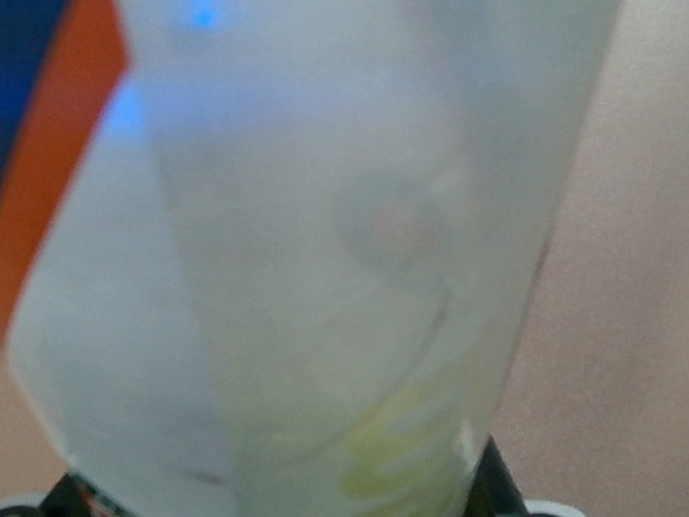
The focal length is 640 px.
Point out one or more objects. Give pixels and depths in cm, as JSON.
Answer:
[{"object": "can", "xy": [333, 193], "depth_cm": 6.7}]

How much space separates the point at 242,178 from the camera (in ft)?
0.207

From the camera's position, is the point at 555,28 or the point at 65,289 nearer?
the point at 65,289

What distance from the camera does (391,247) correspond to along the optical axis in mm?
73

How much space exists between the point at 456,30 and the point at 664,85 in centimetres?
35.9

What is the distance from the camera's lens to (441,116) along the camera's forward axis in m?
0.083

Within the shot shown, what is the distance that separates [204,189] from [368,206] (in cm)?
1.8

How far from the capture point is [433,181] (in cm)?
7.8

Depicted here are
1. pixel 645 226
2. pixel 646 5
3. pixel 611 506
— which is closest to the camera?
pixel 611 506

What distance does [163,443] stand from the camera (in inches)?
3.29

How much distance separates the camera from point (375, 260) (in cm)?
7.3

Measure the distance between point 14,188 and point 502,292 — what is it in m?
0.225

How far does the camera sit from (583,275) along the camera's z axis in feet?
0.919

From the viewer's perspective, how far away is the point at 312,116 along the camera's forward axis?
0.063 meters

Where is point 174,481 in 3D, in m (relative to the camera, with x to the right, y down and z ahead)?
(-0.023, 0.030, 0.088)

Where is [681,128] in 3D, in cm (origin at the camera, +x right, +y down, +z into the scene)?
(19.1, -7.4, 36.1)

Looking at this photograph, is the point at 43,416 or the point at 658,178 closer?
the point at 43,416

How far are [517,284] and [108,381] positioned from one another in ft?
0.713
